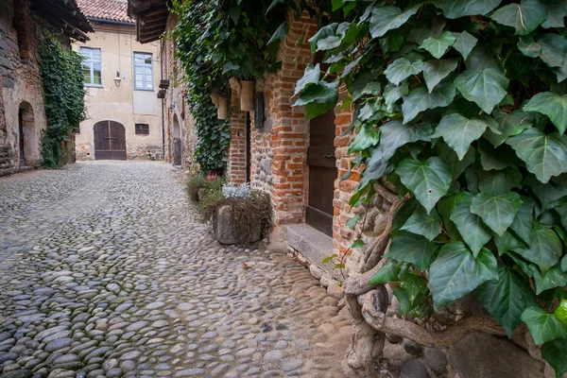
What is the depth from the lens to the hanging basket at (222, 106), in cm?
557.4
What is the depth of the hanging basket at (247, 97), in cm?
451.2
